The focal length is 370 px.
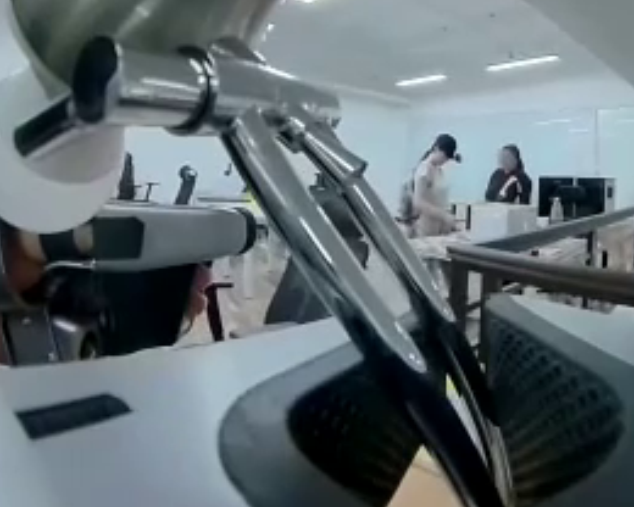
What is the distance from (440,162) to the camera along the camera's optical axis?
289.2 cm

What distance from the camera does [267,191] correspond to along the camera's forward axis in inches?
3.98

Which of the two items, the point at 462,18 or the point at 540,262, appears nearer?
the point at 540,262

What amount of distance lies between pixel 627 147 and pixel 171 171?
6893 mm

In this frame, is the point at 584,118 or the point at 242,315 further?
the point at 584,118

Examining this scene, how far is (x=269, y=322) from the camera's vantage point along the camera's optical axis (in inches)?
72.38

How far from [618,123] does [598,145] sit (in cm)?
43.4

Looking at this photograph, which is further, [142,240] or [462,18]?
[462,18]

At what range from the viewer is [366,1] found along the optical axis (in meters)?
4.496

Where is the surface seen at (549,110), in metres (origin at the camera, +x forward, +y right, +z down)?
(4.355, 3.332, -1.981)

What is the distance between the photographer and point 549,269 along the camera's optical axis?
0.920 metres

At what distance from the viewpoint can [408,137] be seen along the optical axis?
6.335 meters

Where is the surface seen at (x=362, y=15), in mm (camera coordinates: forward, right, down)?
(5032, 467, -3641)

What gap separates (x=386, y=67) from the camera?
20.295 feet

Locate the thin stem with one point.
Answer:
(327, 244)

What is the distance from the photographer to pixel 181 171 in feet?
14.681

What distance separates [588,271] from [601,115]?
468.5cm

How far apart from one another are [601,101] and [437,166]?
10.669 ft
